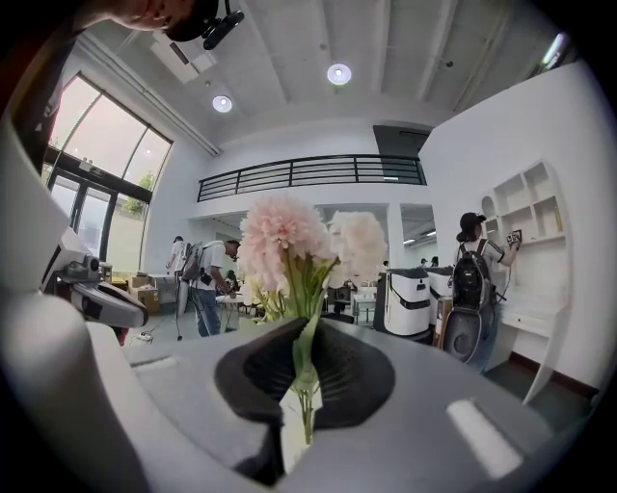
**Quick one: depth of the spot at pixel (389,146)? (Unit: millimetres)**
4115 mm

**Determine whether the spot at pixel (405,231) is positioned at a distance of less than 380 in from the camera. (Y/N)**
Y

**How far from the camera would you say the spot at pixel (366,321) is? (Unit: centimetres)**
268.5 cm

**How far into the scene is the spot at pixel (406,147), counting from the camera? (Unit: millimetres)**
4032 mm

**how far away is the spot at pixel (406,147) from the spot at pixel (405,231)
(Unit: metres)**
3.220 m

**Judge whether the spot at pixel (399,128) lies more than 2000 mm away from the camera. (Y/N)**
Y

